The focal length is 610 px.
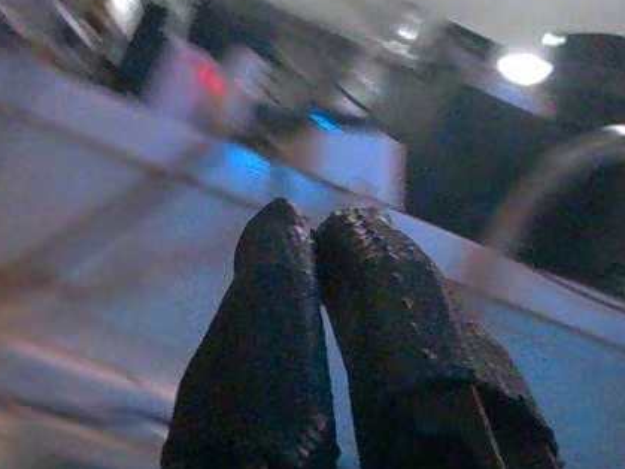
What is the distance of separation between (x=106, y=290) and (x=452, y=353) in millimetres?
426

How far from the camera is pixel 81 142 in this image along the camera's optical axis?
423 mm

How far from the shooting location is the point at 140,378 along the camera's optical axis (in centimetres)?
47.9

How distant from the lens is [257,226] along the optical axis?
0.096 metres

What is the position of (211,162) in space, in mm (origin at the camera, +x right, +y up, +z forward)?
(-77, 54, 441)

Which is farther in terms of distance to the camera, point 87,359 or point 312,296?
point 87,359

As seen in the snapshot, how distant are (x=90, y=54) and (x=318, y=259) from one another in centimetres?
44.0

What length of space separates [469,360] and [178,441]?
0.032 meters

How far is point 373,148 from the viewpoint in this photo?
0.450 metres

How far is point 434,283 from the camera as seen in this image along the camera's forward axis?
77 millimetres

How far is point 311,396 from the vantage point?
0.064 metres

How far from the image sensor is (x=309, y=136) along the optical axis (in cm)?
44.7

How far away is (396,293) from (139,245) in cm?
40.2

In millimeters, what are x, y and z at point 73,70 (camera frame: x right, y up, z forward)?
(-172, 117, 412)

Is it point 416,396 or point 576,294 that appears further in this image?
point 576,294

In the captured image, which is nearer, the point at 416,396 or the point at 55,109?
the point at 416,396

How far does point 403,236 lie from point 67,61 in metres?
0.415

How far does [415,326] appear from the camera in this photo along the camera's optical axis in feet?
0.224

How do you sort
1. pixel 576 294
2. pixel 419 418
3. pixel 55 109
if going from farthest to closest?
pixel 576 294, pixel 55 109, pixel 419 418

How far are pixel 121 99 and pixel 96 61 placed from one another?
7.7 cm

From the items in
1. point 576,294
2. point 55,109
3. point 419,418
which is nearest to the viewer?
point 419,418

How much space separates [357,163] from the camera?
1.470ft

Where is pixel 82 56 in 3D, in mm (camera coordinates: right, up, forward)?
(-186, 143, 462)
